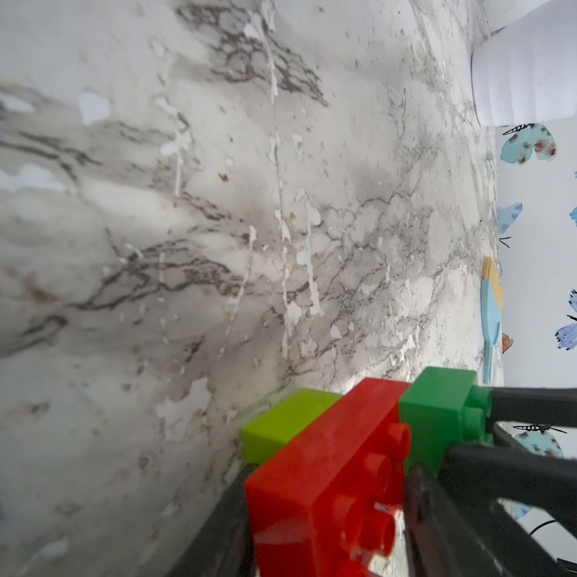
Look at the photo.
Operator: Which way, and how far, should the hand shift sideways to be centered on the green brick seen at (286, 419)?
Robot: 1.2 cm to the left.
